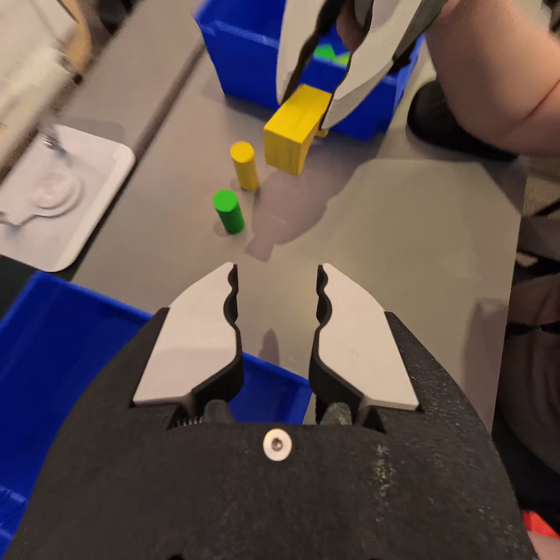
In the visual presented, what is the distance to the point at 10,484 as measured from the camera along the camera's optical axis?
0.231m

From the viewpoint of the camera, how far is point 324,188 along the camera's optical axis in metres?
0.364

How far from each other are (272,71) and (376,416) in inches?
16.88

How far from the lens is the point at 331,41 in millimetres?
435

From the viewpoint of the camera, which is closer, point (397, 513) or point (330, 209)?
point (397, 513)

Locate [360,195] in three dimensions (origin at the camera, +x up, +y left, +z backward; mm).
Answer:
(130, -124, -361)

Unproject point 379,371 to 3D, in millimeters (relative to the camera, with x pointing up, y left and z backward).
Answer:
(-27, -29, -70)

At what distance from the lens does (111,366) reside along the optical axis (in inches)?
2.72

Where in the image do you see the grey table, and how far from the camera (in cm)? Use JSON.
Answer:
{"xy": [394, 242], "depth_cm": 34.2}

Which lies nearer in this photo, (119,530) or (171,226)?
(119,530)

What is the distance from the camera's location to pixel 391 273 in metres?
0.331

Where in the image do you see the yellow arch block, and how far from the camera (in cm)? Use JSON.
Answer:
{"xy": [291, 131], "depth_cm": 16.4}

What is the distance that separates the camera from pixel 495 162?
373 mm

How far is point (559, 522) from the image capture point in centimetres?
44.8

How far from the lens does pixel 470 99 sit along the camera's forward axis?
12.69 inches

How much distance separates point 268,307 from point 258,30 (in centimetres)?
50.8

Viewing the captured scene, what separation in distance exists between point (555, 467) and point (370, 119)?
0.573 meters

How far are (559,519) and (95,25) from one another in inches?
111.64
